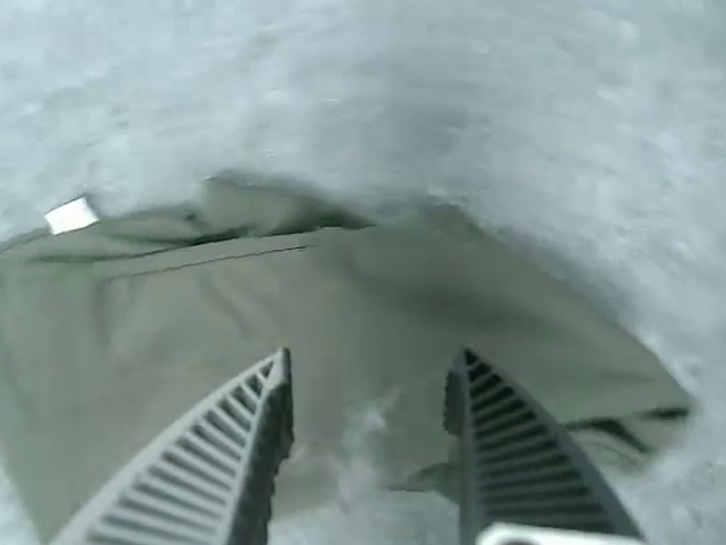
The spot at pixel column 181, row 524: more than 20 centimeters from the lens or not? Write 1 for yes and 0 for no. 0
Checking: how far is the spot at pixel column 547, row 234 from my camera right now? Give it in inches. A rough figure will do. 12 inches or so.
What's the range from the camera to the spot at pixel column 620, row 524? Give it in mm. Looks like 83 millimeters.
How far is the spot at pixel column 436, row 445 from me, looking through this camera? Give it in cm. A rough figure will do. About 29 centimeters.
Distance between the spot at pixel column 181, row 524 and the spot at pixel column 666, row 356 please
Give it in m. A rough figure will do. Somewhere around 0.28 meters.
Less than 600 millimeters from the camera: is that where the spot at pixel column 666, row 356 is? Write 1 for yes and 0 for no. 1
